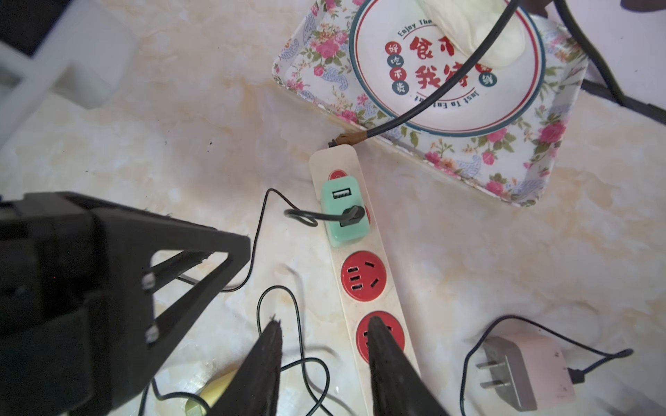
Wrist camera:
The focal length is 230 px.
(1) What's the camera's distance to the floral tray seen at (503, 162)?
(1) 9.5in
(2) 6.5in
Solution: (1) 9.5in
(2) What advance is still needed to bring the fingertips level with the power strip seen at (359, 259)?
(1) 2.5in
(2) 1.1in
(3) 1.7in
(4) 3.6in
Solution: (4) 3.6in
(3) right shift needed to reach the power strip?
(1) No
(2) Yes
Solution: (2) Yes
(4) Where does the floral tray sit, left or right, with respect to the gripper?
(1) right
(2) left
Solution: (1) right
(5) Need the vertical delta between the gripper's pointing axis and the floral tray in end-effector coordinates. Measure in inches.
Solution: 0.5in up
